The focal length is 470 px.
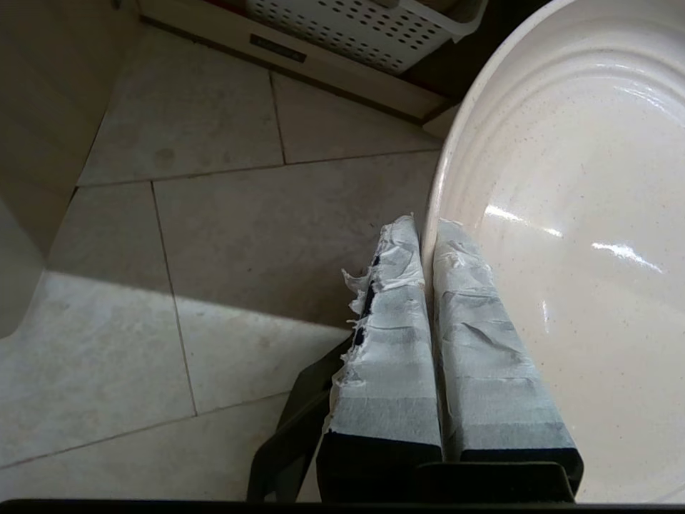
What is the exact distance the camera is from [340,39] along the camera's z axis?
0.57 metres

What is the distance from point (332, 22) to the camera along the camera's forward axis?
21.09 inches

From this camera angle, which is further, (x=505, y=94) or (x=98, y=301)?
(x=98, y=301)

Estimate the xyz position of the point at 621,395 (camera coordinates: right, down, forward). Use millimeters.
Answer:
(95, 47, 148)

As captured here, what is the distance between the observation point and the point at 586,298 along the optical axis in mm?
149

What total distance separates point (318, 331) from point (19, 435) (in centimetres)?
38.6

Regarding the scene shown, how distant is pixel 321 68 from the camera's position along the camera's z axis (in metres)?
0.62

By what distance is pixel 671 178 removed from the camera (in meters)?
0.15

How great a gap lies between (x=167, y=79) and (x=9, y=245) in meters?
0.30

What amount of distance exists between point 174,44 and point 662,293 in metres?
0.67

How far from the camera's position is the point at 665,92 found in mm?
148

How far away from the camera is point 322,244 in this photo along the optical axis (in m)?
0.70

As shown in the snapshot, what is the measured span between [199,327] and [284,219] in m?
0.19

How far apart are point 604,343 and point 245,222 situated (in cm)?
57.3

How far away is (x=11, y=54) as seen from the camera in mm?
357

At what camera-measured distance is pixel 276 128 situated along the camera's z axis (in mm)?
681

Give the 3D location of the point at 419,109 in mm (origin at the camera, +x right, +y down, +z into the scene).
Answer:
(111, -211, 659)

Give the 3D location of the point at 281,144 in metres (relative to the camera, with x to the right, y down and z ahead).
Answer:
(-0.086, -0.162, 0.683)

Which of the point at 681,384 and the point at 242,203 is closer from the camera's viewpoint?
the point at 681,384

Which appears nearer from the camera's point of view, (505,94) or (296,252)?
(505,94)

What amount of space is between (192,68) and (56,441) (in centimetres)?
51.3
